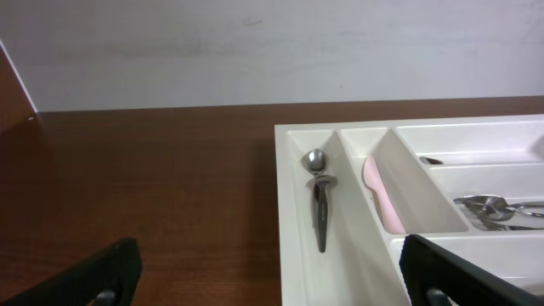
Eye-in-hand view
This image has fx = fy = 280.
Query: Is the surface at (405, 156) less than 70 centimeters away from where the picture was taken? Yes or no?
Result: yes
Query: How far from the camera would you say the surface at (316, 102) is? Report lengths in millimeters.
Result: 618 millimeters
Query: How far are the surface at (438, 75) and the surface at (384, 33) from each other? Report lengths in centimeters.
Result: 15.5 centimeters
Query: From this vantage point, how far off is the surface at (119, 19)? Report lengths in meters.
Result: 0.542 meters
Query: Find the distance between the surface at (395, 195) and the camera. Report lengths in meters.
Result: 0.354 meters
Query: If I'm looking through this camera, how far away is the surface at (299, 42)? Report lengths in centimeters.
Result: 56.0 centimeters
